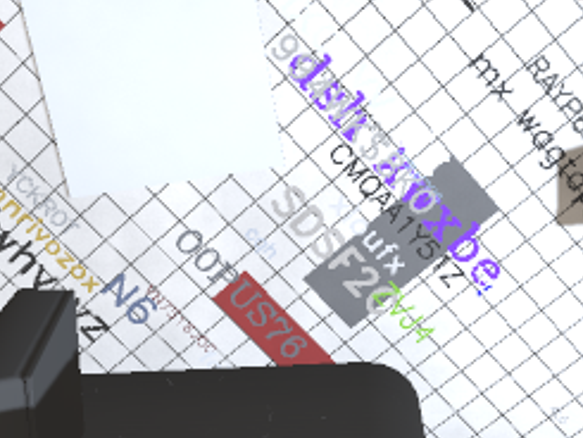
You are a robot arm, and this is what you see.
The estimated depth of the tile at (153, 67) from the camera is 0.408 meters.
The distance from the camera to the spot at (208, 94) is 0.410 meters.
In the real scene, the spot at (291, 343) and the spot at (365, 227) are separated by 0.060 meters, point to point.
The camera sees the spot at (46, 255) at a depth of 0.436 meters.
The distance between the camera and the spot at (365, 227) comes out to 0.428 meters.
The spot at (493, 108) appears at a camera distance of 0.411 meters.
